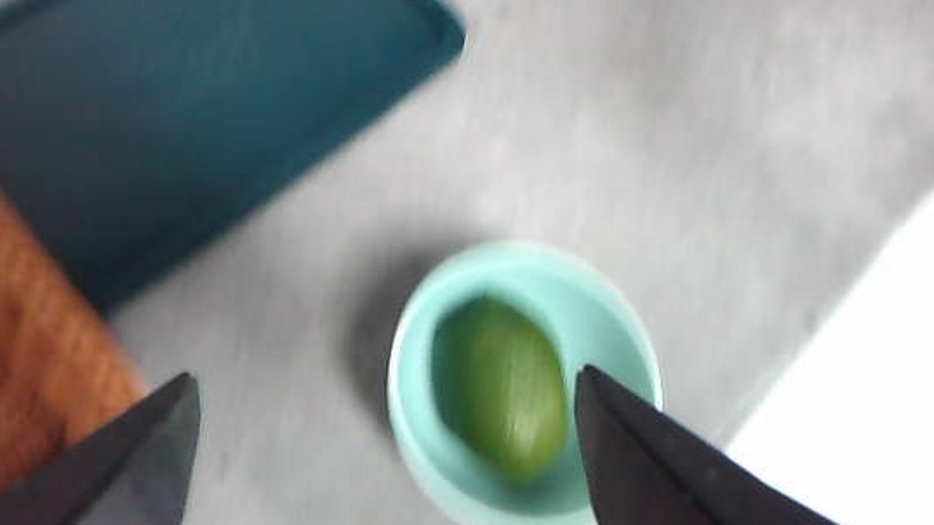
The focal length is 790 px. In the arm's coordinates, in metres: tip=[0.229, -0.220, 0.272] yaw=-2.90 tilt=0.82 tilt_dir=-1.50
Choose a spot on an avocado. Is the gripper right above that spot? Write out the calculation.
Avocado: pixel (500, 385)
Where the gripper would land: (291, 515)
Gap right in the picture ≈ 0.087 m
Gap up in the picture ≈ 0.051 m
Picture right, in the arm's axes = (cos(yaw), sin(yaw)) = (cos(-2.90), sin(-2.90)) = (-0.971, -0.239)
Picture up, in the arm's axes = (-sin(yaw), cos(yaw)) = (0.239, -0.971)
Move = gap right × picture right + gap up × picture up = 0.087 × (-0.971, -0.239) + 0.051 × (0.239, -0.971) = (-0.072, -0.070) m
Goal = tip + move = (0.229, -0.220) + (-0.072, -0.070) = (0.157, -0.290) m
Distance to move = √((-0.072)² + (-0.070)²) = 0.100 m
Lined up (within 0.02 m)? 0.100 ≥ 0.02, so no
